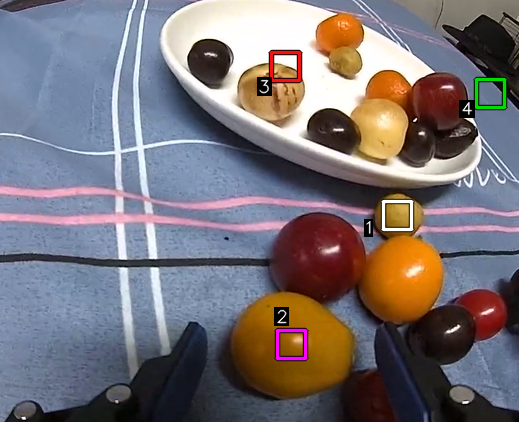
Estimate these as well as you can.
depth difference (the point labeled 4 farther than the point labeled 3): 7 inches
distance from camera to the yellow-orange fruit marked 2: 4 inches
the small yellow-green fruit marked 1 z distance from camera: 7 inches
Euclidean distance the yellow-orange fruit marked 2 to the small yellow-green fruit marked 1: 4 inches
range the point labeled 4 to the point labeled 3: 15 inches
